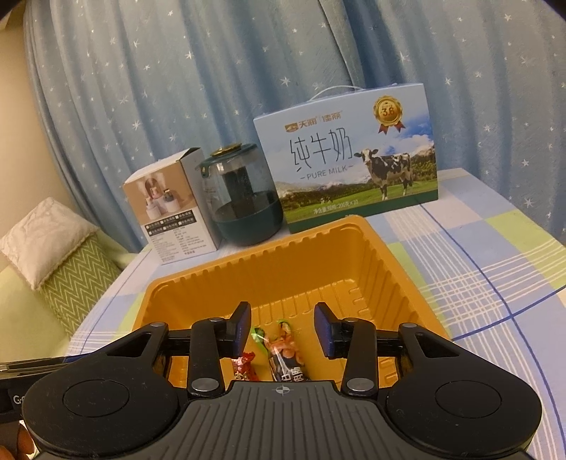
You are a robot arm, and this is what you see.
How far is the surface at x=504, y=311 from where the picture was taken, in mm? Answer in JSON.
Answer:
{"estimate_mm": 190}
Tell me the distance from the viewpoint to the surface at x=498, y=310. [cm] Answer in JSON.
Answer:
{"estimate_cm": 19.5}
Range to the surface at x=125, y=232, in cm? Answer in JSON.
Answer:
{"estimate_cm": 118.4}
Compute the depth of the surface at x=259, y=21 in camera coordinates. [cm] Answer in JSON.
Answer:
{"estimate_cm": 51.4}
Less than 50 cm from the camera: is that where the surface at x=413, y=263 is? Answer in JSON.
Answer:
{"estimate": true}
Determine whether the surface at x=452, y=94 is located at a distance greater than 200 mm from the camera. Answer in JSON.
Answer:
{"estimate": true}
